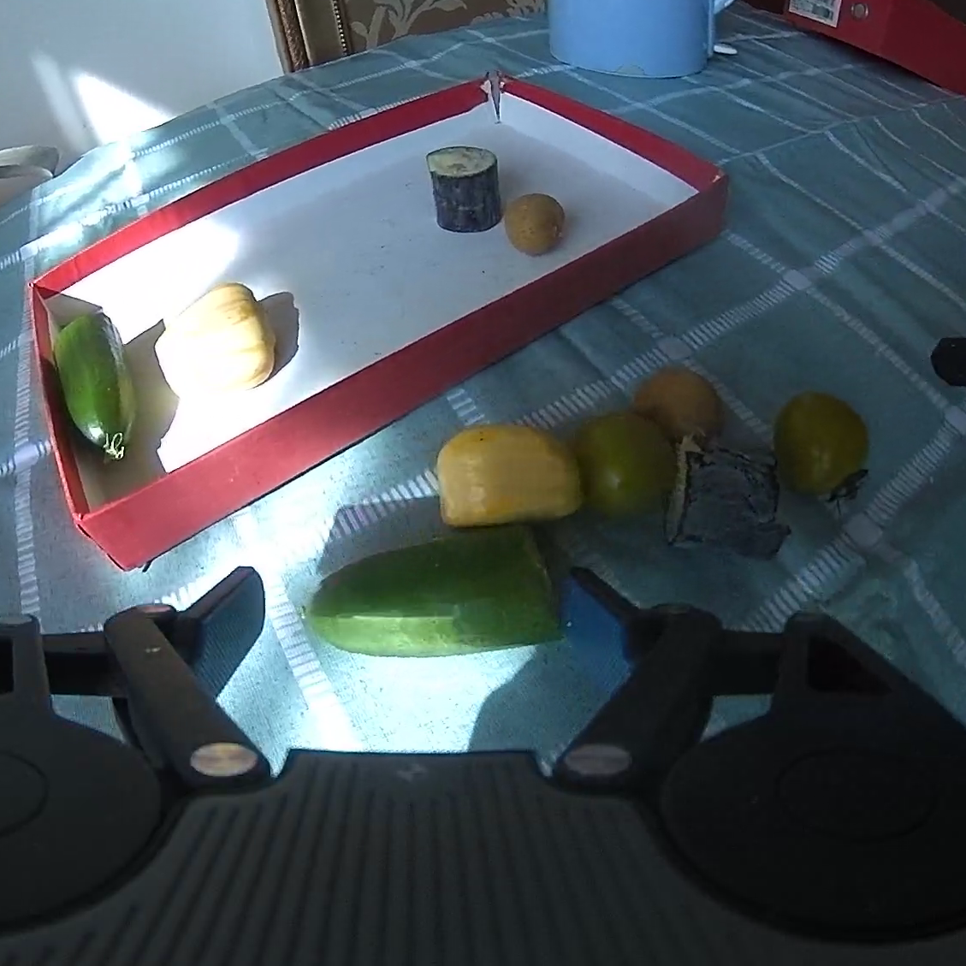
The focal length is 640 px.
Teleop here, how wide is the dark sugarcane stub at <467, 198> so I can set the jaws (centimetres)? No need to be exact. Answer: 3 centimeters
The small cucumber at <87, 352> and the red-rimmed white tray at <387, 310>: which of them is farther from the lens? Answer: the red-rimmed white tray
